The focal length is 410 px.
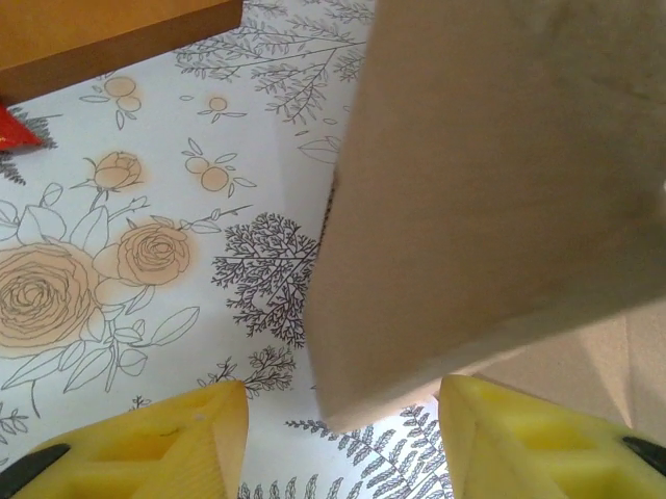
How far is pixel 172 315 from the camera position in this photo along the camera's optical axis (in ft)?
0.503

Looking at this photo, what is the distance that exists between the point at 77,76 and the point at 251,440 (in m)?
0.168

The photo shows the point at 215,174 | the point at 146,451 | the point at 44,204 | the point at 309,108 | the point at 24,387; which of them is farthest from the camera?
the point at 309,108

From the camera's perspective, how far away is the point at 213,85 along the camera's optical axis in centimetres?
20.0

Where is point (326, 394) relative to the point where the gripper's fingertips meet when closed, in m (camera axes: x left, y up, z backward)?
(0.006, -0.020, -0.057)

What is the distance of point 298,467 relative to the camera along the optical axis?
14.8 cm

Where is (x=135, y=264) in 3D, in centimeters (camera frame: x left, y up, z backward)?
(7.8, -0.6, -15.6)

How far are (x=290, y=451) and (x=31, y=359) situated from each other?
94mm

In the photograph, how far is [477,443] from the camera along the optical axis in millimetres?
70

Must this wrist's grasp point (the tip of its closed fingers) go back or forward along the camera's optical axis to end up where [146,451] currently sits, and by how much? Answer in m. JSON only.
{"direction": "back", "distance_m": 0.020}

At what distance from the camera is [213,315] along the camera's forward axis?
158 mm

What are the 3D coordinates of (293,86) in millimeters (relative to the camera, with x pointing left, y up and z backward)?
(23, 87, -216)

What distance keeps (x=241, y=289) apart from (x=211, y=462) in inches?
3.88

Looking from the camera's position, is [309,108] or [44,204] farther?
[309,108]

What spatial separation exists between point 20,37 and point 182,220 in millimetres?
93

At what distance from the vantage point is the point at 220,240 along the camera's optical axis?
0.171 metres

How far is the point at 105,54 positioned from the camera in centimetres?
17.5

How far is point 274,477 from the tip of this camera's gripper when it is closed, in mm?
73

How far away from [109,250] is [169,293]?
0.028m

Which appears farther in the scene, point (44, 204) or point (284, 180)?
point (284, 180)

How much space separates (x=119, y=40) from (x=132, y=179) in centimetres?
6.3

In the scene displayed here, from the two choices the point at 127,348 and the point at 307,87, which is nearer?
the point at 127,348

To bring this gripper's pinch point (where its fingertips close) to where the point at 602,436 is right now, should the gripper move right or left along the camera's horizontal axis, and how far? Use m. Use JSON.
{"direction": "right", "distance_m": 0.040}

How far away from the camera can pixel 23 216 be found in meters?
0.150

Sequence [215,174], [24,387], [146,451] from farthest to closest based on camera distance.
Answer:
1. [215,174]
2. [24,387]
3. [146,451]

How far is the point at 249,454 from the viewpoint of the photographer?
0.144 metres

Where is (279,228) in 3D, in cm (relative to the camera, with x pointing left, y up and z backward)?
(2.6, 1.0, -18.2)
